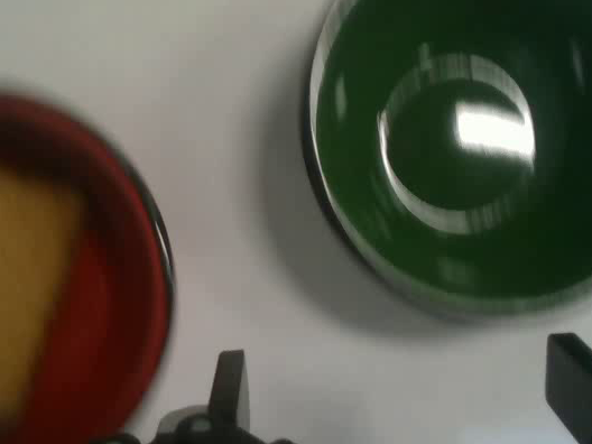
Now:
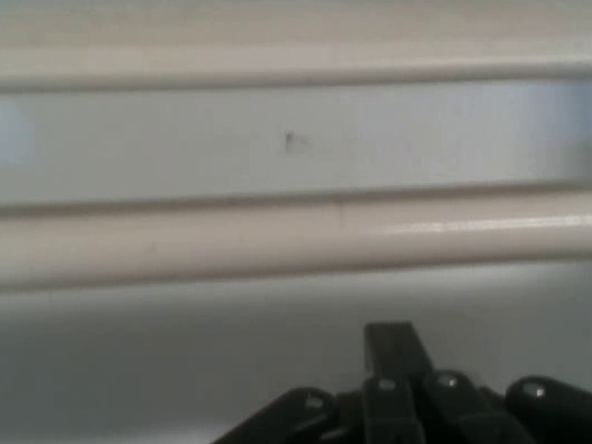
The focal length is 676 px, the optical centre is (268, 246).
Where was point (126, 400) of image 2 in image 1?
out of view
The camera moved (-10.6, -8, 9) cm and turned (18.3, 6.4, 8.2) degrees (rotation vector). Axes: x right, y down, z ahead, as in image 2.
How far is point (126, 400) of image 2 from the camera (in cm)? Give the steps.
Same point in image 1: out of view, so can't triangulate
Estimated depth ≈ 28.5 cm
